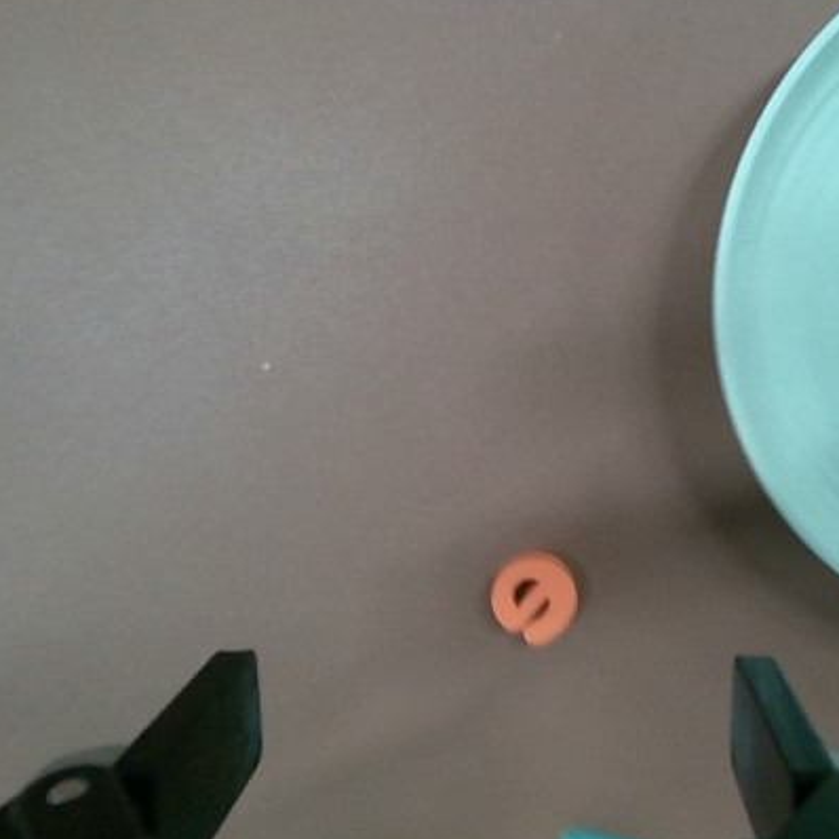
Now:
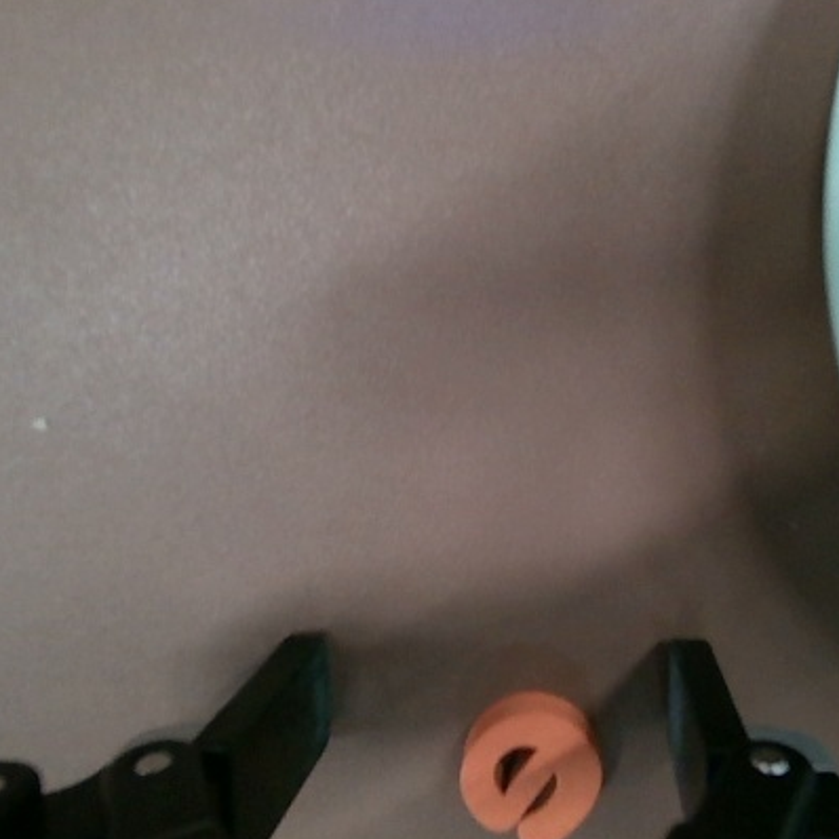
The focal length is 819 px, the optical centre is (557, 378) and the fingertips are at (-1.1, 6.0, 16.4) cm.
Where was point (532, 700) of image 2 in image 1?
[539, 555]
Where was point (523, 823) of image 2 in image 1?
[528, 627]
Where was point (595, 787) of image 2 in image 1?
[572, 608]
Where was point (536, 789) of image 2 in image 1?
[537, 605]
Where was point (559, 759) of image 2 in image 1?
[551, 589]
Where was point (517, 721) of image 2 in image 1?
[528, 564]
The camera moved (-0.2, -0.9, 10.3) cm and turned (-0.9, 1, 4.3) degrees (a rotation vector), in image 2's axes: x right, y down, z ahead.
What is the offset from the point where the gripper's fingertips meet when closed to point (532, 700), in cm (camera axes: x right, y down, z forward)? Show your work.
Match in image 1: (539, 555)
Lens distortion: small
With the camera's turn undone = (539, 555) rotated by (0.9, -1, -4.3) degrees = (538, 543)
Disparity in y = 543 - 700 = -157 px
Pixels from centre = 543 - 378 = 165 px
Depth = (focal length · move down - pixels from centre · move ahead) / disparity = (819 · (-0.9) - 165 · 10.3) / (-157) = (-737.1 - 1699.5) / (-157) = -2436.6 / (-157) = 15.5 cm
Right of the camera = (x - centre x) · depth / focal length = (532 - 557) · 15.5 / 819 = -0.5 cm
Down from the camera = (y - centre y) · depth / focal length = (700 - 378) · 15.5 / 819 = 6.1 cm
Offset = (right, down, depth) - fingertips = (-0.5, 6.1, 15.5) - (-1.1, 6.0, 16.4) = (0.6, 0.1, -0.9) cm
Is that point where the fingertips would close? yes
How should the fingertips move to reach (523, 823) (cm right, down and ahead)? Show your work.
Match in image 1: (528, 627)
Lens distortion: small
With the camera's turn undone = (528, 627) rotated by (0.9, -1, -4.3) degrees = (532, 615)
Disparity in y = 615 - 823 = -208 px
Pixels from centre = 615 - 378 = 237 px
Depth = (focal length · move down - pixels from centre · move ahead) / disparity = (819 · (-0.9) - 237 · 10.3) / (-208) = (-737.1 - 2441.1) / (-208) = -3178.2 / (-208) = 15.3 cm
Right of the camera = (x - centre x) · depth / focal length = (523 - 557) · 15.3 / 819 = -0.6 cm
Down from the camera = (y - centre y) · depth / focal length = (823 - 378) · 15.3 / 819 = 8.3 cm
Offset = (right, down, depth) - fingertips = (-0.6, 8.3, 15.3) - (-1.1, 6.0, 16.4) = (0.5, 2.3, -1.1) cm
Is that point where the fingertips would close? no
